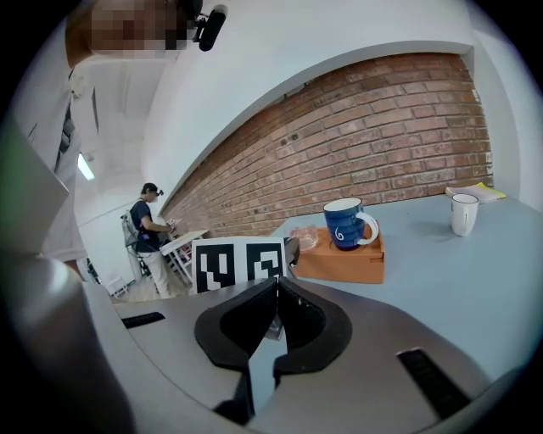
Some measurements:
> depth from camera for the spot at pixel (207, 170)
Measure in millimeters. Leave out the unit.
1090
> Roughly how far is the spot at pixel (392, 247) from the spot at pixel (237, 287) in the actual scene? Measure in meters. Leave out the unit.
0.379
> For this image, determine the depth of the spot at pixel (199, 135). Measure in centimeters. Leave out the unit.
77.9
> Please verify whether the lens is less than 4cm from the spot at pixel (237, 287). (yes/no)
No.
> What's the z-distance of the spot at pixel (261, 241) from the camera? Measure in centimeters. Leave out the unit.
11.7
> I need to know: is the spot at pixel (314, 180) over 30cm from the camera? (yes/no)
Yes.
